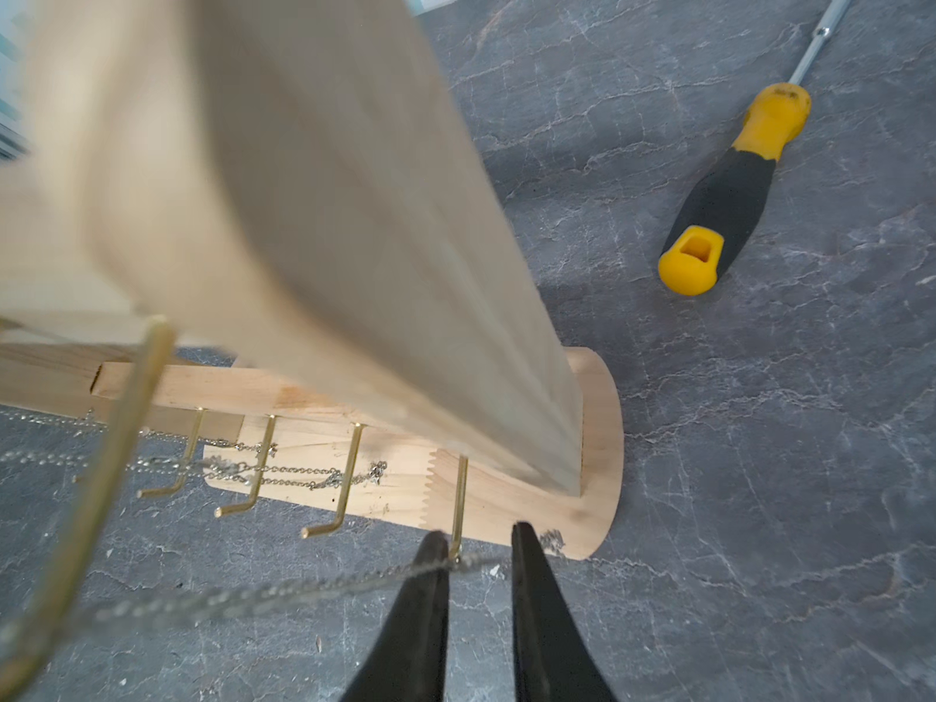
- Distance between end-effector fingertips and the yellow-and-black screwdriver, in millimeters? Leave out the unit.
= 175
